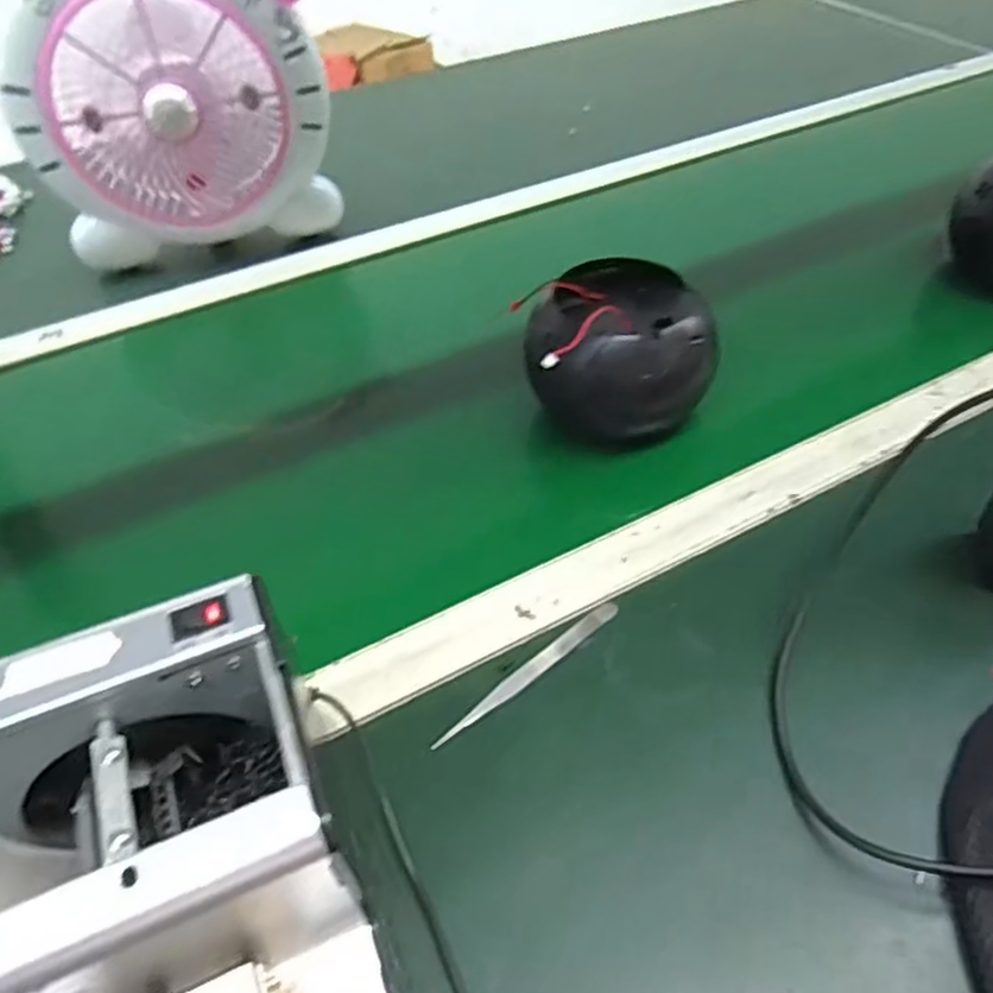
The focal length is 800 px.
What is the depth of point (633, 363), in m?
0.519
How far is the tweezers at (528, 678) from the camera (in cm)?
44.0
